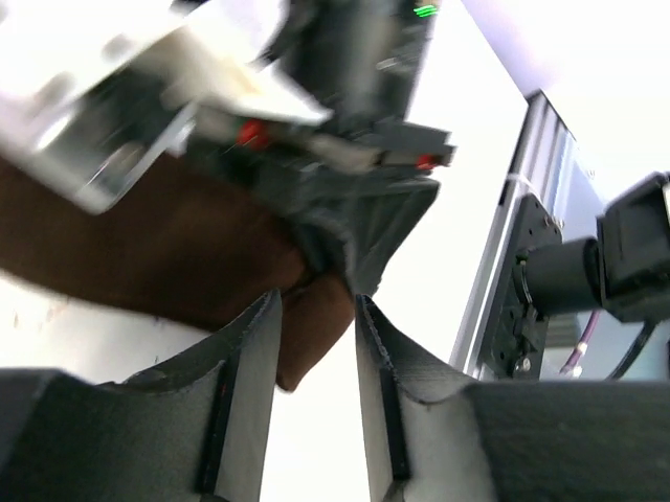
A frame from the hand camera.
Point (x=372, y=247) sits 19.3 centimetres from the camera.
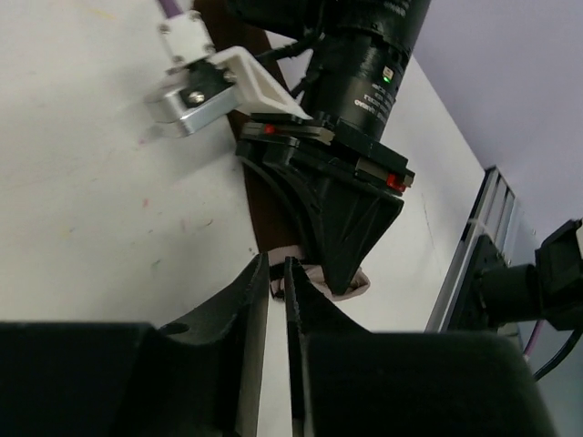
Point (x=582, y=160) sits 54.4 centimetres from the camera.
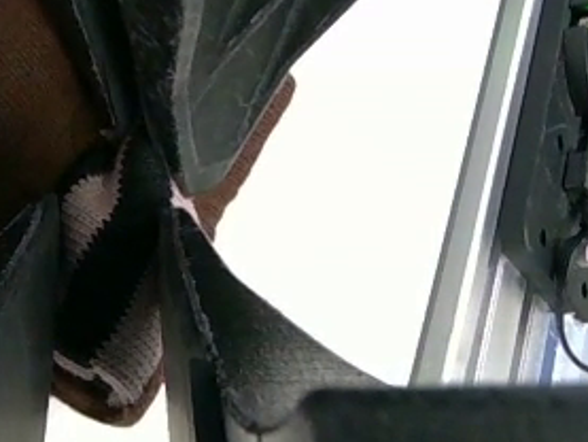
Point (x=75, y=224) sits 14.5 centimetres from the camera.
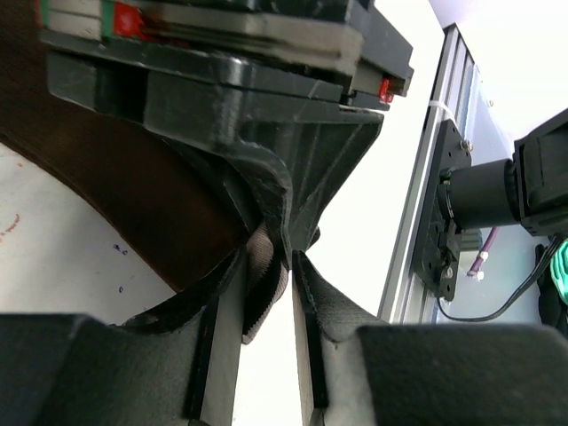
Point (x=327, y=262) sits 23.0 centimetres from the camera.
